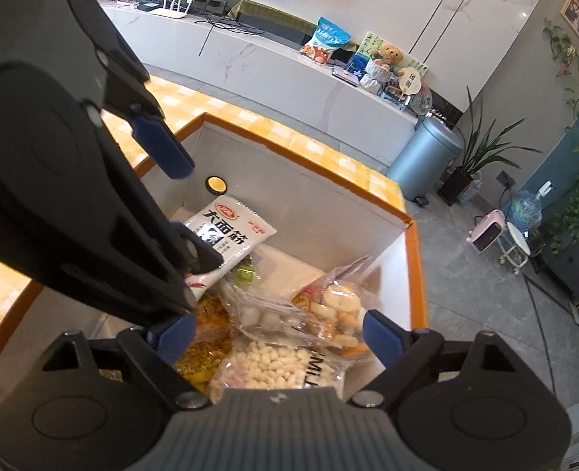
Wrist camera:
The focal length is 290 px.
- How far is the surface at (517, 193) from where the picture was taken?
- Around 1.642 m.
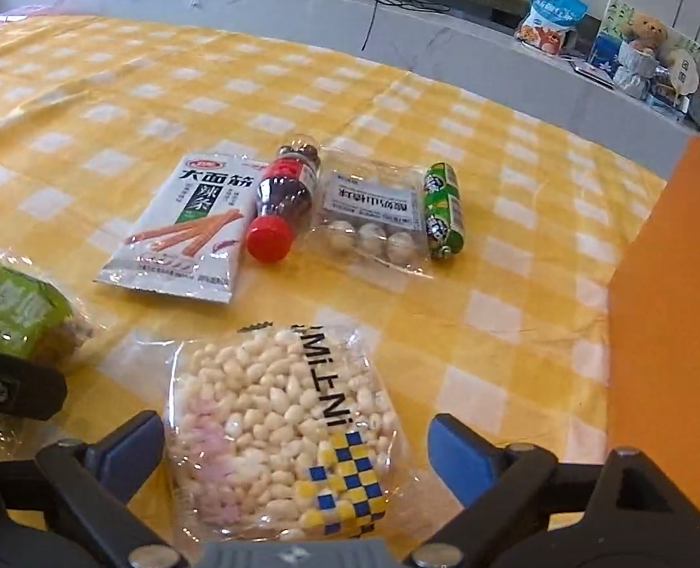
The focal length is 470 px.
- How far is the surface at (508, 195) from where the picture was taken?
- Around 0.328 m.
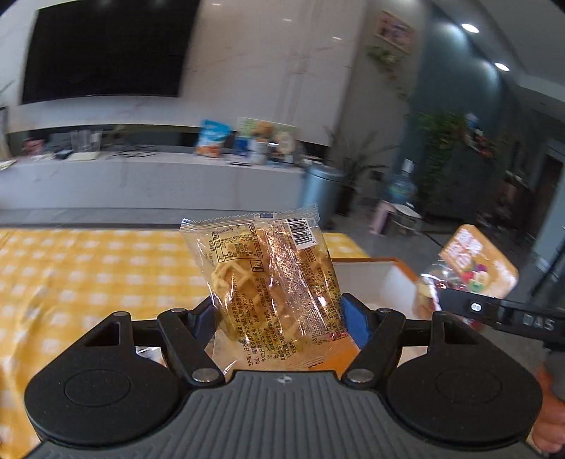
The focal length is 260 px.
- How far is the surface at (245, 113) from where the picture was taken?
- Around 1.601 m.
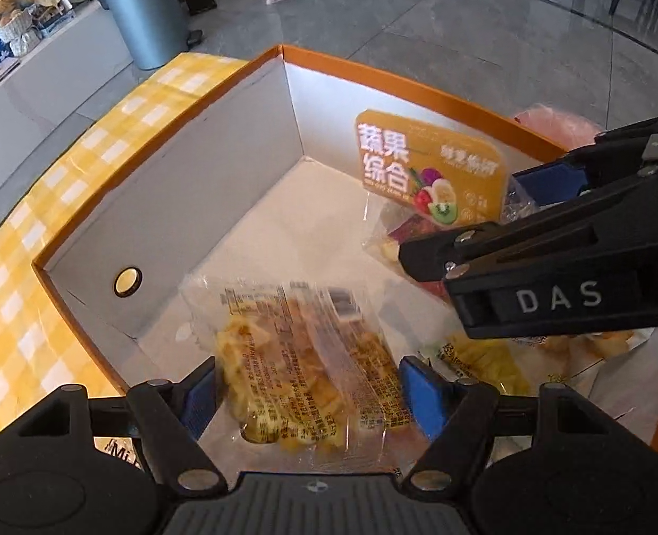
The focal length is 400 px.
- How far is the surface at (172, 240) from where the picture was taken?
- Around 0.237 m.
